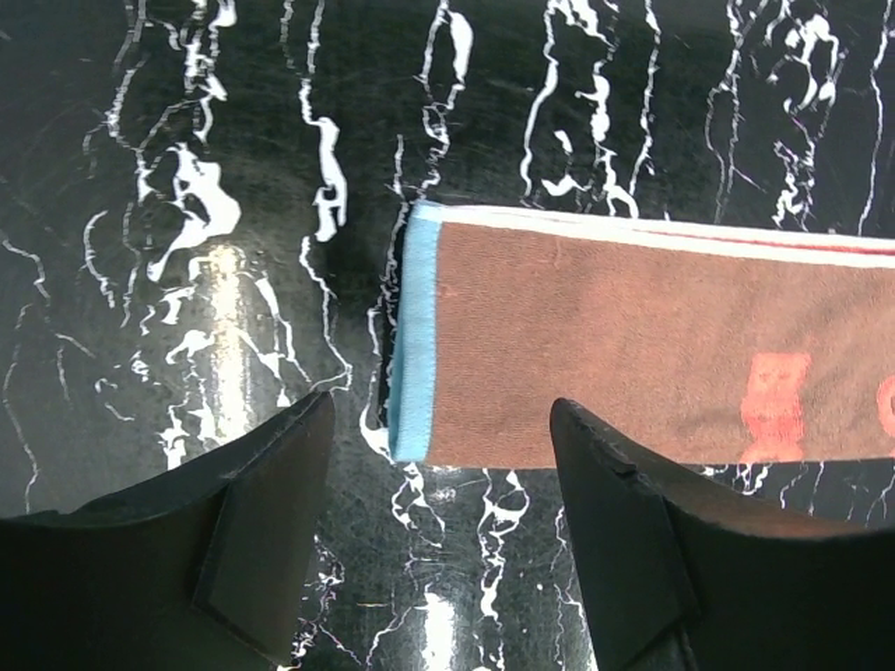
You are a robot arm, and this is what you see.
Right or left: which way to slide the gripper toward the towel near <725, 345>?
right
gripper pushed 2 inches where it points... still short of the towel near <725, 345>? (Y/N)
Y
